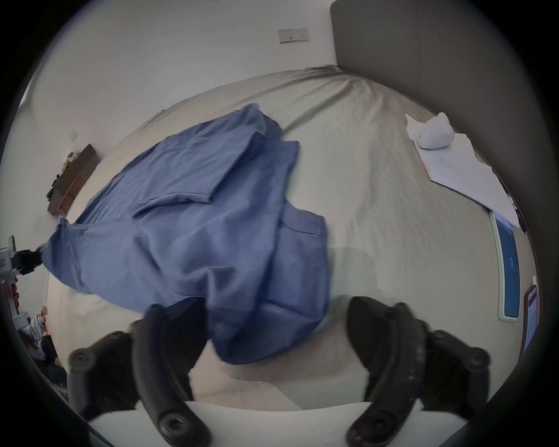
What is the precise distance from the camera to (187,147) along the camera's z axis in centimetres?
25.7

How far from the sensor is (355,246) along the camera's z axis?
0.401ft

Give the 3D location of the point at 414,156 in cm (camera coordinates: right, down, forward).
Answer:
(18.7, -9.4, 16.7)

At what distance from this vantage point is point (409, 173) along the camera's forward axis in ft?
0.497

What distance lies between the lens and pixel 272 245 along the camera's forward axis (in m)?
0.176

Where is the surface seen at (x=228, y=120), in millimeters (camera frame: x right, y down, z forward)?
(-98, -199, 268)

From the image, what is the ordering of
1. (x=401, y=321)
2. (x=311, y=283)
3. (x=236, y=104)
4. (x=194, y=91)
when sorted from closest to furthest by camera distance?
(x=401, y=321) → (x=311, y=283) → (x=236, y=104) → (x=194, y=91)

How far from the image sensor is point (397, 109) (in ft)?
0.853

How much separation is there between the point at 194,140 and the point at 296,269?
0.290 metres

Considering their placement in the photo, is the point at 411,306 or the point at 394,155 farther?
the point at 394,155

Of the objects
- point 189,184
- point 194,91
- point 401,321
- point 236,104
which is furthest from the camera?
point 194,91

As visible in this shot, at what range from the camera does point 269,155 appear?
8.07 inches

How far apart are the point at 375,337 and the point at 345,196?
12.2 cm

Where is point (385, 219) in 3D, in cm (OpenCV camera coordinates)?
(9.5, -0.4, 12.9)

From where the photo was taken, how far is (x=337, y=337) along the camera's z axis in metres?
0.090

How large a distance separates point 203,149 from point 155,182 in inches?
4.20

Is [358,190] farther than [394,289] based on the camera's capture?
Yes

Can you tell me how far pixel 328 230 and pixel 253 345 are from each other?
0.124 m

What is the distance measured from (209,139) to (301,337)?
0.317 meters

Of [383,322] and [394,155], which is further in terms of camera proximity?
[394,155]

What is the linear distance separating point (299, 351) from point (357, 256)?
0.086 metres

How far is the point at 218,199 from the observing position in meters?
0.228

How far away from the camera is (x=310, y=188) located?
16.2cm
